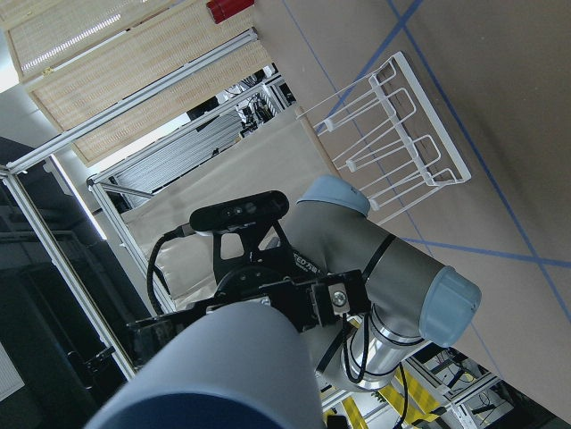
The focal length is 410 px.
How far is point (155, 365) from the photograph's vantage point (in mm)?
134

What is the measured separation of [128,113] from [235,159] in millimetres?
500

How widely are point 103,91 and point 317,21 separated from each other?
121.0 cm

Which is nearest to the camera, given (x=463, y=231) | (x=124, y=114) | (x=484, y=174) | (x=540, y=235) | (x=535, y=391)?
(x=540, y=235)

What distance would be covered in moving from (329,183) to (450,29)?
23.9 cm

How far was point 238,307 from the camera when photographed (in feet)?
0.599

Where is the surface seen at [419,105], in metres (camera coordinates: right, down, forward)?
(0.216, -0.174, 0.664)

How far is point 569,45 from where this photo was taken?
1.211 feet

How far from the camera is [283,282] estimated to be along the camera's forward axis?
27.0cm

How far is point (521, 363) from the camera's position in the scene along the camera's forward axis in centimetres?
86.5

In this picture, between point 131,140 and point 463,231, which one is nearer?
point 463,231

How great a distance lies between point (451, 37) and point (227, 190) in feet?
4.876

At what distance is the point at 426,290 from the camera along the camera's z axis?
436mm

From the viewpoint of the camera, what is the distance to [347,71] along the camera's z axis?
33.83 inches

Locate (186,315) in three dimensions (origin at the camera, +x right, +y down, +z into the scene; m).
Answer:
(-0.063, 0.065, 0.261)

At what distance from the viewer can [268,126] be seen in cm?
190.2

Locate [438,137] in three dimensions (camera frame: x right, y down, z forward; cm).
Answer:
(24.8, -12.3, 66.8)

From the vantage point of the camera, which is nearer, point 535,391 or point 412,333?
point 412,333

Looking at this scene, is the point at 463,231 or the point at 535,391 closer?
the point at 463,231

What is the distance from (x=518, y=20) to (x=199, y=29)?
5.160 feet

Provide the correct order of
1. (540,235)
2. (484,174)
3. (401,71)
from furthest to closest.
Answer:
(401,71) > (484,174) > (540,235)

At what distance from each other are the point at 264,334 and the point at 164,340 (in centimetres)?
11.0

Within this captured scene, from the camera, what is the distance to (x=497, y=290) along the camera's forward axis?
30.80 inches
